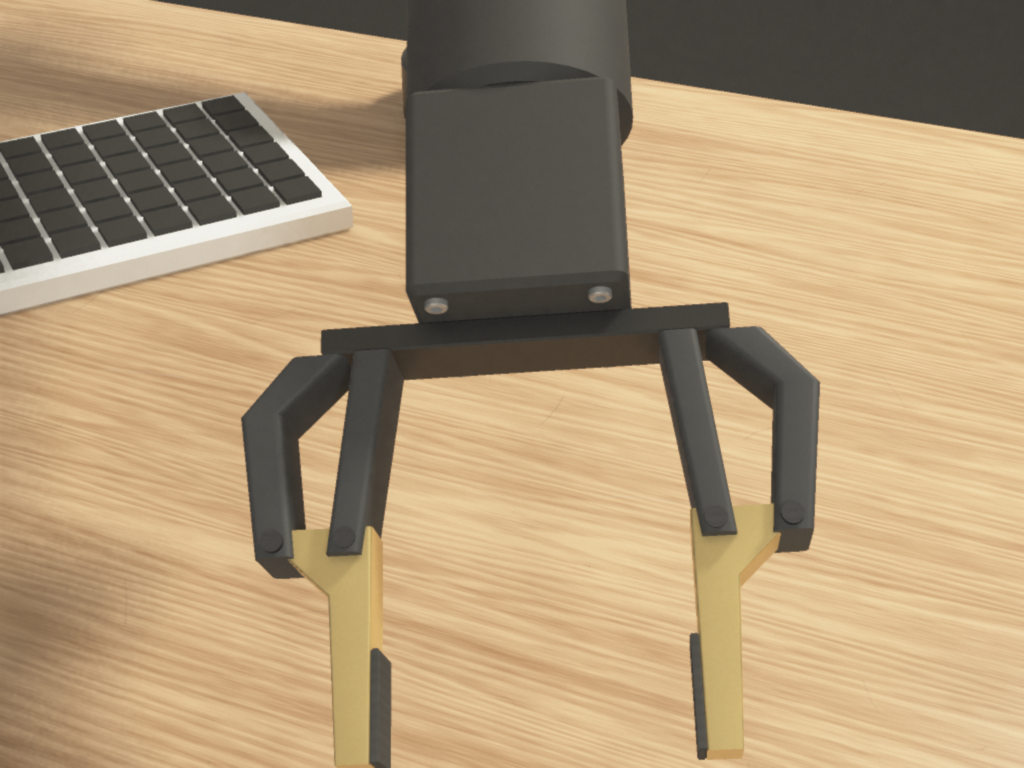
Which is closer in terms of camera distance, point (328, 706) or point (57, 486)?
point (328, 706)

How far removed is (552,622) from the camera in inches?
17.51

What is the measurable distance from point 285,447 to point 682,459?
0.083 metres

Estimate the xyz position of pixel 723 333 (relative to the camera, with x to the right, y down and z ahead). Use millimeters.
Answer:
(44, -10, 311)

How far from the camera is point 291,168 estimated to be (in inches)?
25.61

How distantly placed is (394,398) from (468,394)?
216 millimetres

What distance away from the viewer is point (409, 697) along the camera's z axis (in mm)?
420

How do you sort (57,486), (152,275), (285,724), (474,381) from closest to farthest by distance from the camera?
1. (285,724)
2. (57,486)
3. (474,381)
4. (152,275)

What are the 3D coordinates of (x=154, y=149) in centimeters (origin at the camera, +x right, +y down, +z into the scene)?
(-15.9, -10.4, 66.6)

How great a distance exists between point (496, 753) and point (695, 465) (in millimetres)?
139

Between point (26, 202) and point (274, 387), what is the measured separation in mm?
358

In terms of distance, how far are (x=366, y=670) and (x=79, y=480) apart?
237 millimetres

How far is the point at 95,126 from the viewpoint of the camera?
68.5 cm

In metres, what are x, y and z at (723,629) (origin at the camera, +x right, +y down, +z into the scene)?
(0.041, 0.048, 0.290)

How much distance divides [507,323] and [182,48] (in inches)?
21.45

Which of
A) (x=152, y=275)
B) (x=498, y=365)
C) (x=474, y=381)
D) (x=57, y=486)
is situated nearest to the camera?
(x=498, y=365)

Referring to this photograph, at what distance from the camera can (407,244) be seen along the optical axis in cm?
31.1

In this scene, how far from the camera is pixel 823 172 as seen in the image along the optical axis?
685mm

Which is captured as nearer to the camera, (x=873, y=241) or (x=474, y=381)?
(x=474, y=381)

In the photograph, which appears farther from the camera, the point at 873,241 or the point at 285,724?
the point at 873,241

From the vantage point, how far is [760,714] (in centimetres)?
41.5

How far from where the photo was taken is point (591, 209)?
308mm

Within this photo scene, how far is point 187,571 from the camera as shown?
1.519ft
